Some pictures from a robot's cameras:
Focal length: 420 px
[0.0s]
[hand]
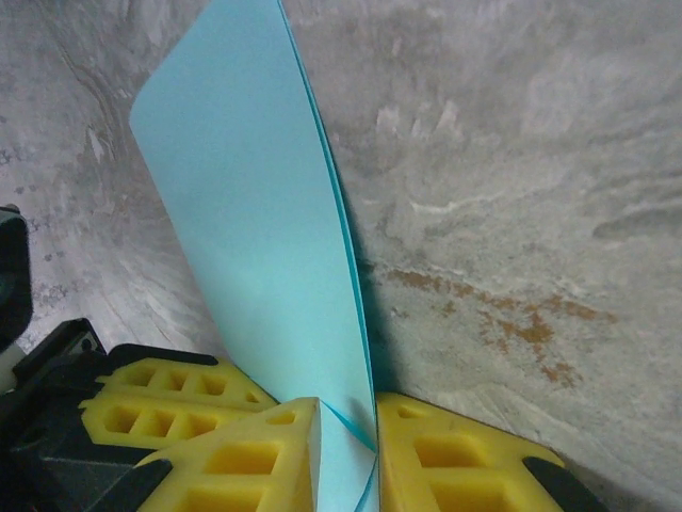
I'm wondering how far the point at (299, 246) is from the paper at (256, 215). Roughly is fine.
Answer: About 2 cm.
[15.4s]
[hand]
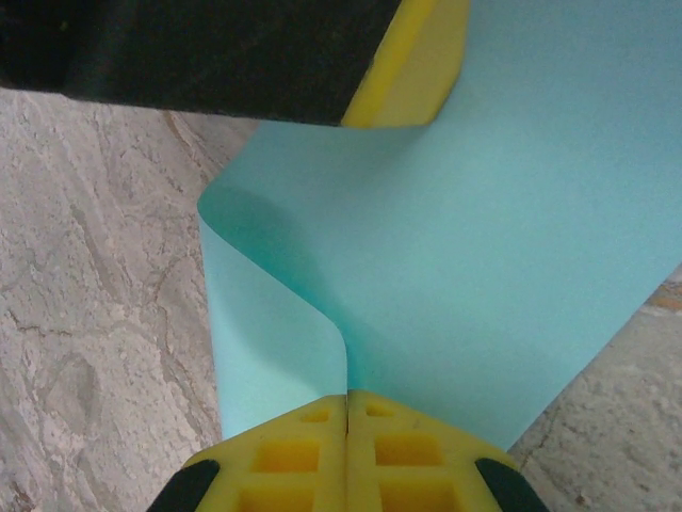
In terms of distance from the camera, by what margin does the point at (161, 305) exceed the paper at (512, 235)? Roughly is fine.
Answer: My estimate is 5 cm.
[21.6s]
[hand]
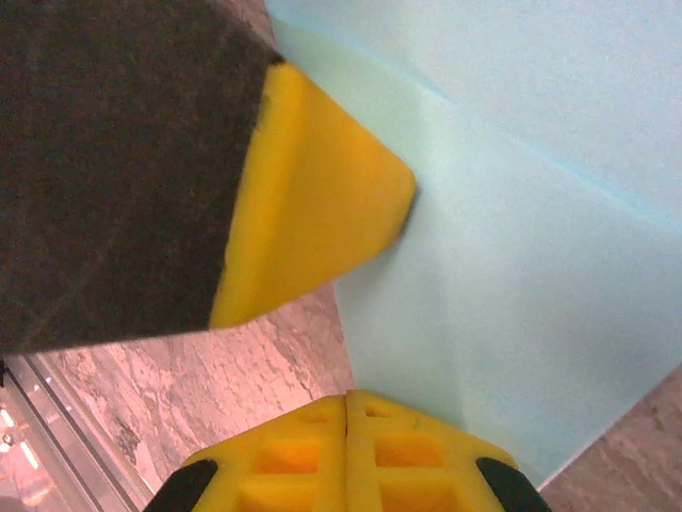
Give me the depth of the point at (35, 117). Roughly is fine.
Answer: The camera is 4 cm from the point at (35, 117).
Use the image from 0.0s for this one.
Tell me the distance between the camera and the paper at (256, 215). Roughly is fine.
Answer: Close to 11 cm.
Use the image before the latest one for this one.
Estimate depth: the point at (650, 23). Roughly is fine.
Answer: Somewhere near 8 cm.
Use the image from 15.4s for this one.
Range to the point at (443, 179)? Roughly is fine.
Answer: Close to 9 cm.
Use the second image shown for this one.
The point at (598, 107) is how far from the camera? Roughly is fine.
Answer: The camera is 8 cm from the point at (598, 107).
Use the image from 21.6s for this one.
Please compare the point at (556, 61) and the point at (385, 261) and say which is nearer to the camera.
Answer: That would be the point at (556, 61).
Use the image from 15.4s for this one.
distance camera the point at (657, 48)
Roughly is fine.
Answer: I'd say 8 cm.
